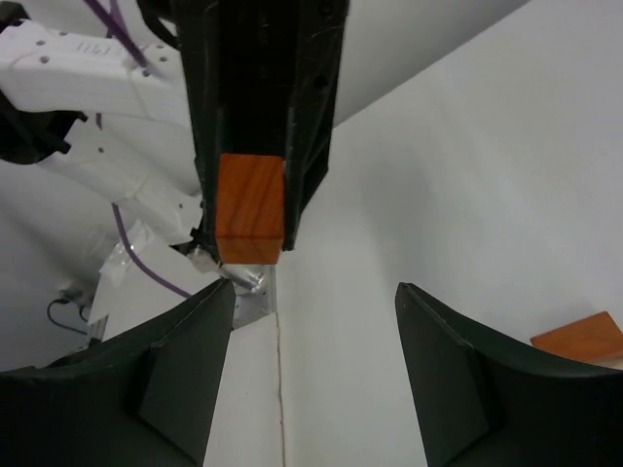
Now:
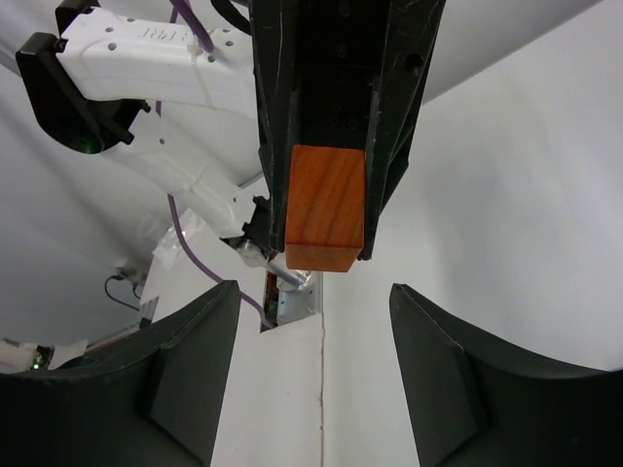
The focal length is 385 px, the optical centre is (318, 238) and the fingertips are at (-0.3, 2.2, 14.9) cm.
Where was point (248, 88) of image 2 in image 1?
[183, 101]
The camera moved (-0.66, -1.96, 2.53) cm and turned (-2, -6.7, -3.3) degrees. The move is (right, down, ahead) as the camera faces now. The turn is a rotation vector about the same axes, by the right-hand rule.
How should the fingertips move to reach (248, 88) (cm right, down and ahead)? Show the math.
In image 1: (183, 101)
Lens distortion: small
With the camera's turn undone = (183, 101) rotated by (2, 6.7, 3.3) degrees = (239, 84)
Disparity in x = 239 - 248 = -9 px, too small to triangulate
Depth by eye: about 30.3 cm
Right of the camera = (x - centre x) * depth / focal length = (248 - 318) * 30.3 / 385 = -5.5 cm
Down from the camera = (y - centre y) * depth / focal length = (88 - 238) * 30.3 / 385 = -11.8 cm
From the fingertips = (right, down, depth) - fingertips = (-5.5, -11.8, 30.3) - (-0.3, 2.2, 14.9) = (-5.2, -14.0, 15.4) cm
Between the fingers? no
